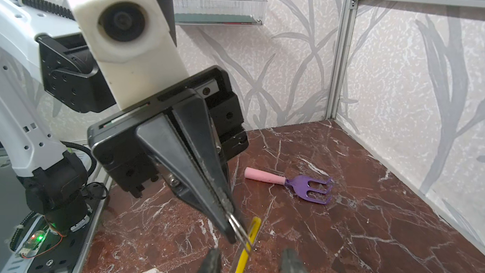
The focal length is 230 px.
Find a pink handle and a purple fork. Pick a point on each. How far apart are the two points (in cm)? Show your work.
Pink handle: pixel (253, 174), depth ≈ 57.4 cm
Purple fork: pixel (300, 181), depth ≈ 56.6 cm
Gap in the image plane ≈ 11.8 cm
Depth gap = 57.4 − 56.6 = 0.8 cm
Distance = √(gap in the image plane² + depth gap²) = √(11.8² + 0.8²) = 11.8 cm
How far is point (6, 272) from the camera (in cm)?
39.4
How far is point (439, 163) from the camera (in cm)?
52.3
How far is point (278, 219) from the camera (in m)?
0.486
